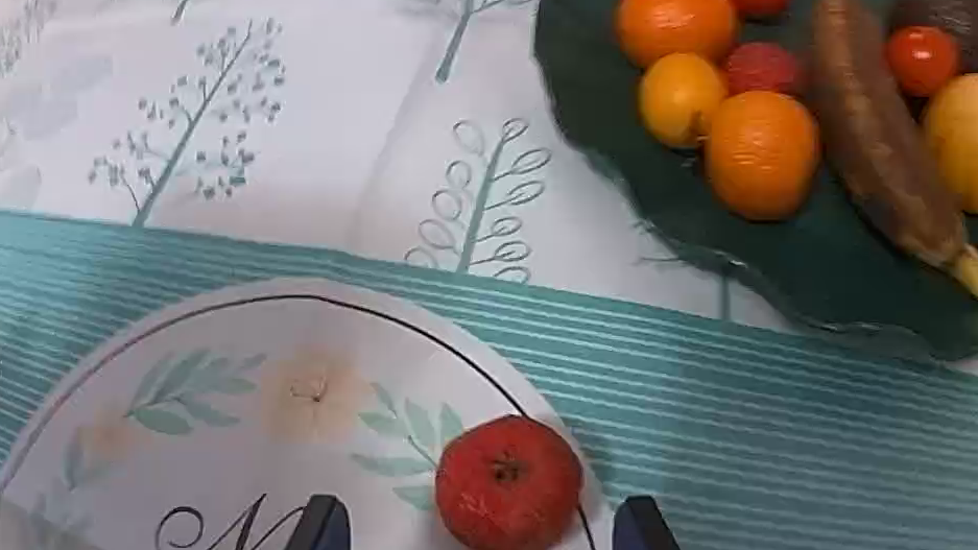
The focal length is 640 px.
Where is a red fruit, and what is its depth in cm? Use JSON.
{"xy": [508, 485], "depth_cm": 13.4}
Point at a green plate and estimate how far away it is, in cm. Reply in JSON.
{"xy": [842, 273], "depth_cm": 17.2}
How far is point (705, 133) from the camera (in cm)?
18.6
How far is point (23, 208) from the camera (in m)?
0.226
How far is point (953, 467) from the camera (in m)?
0.152
